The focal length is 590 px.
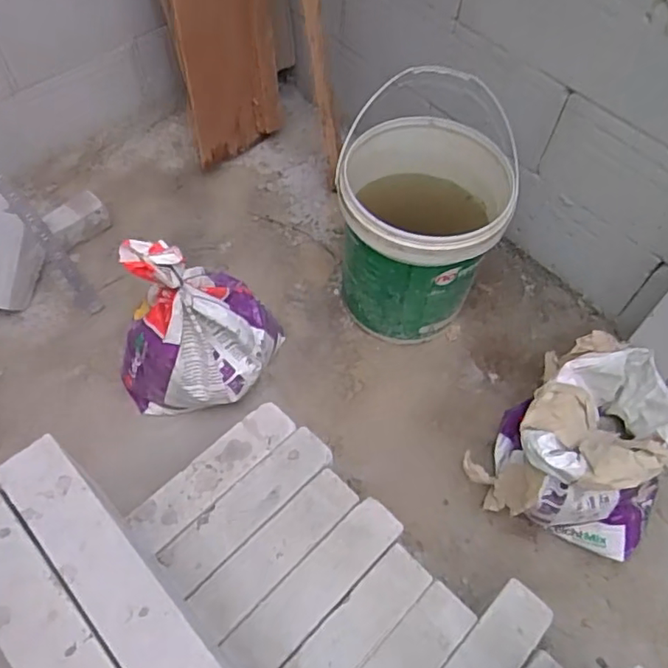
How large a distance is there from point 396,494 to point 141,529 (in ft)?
1.47

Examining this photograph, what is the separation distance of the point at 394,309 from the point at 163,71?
2.794 feet

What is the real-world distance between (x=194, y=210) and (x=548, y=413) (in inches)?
37.88

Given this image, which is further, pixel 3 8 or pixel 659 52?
pixel 3 8

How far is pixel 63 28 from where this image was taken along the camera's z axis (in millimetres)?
1287

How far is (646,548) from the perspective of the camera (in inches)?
41.01

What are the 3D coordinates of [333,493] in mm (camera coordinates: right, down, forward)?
(-1, 241, 890)

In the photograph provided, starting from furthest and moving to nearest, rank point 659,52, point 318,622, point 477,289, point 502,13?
point 477,289
point 502,13
point 659,52
point 318,622

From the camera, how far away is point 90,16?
4.220ft

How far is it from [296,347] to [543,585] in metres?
0.64

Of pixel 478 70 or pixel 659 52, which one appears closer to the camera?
pixel 659 52

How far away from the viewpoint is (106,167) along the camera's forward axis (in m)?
1.46

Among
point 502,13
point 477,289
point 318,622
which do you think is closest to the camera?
point 318,622

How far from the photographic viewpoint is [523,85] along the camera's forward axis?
3.530 feet

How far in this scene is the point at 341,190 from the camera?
40.04 inches

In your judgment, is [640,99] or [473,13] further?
[473,13]

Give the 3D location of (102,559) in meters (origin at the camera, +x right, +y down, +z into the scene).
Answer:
(-0.253, 0.247, 0.647)

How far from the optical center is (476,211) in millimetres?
1156

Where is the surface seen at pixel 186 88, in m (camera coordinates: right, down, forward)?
(-0.368, -0.613, 1.472)

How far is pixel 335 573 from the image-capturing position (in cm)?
82.3

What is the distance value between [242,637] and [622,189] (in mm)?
951

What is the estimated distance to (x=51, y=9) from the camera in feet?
4.02

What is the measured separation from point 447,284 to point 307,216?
47.4 centimetres
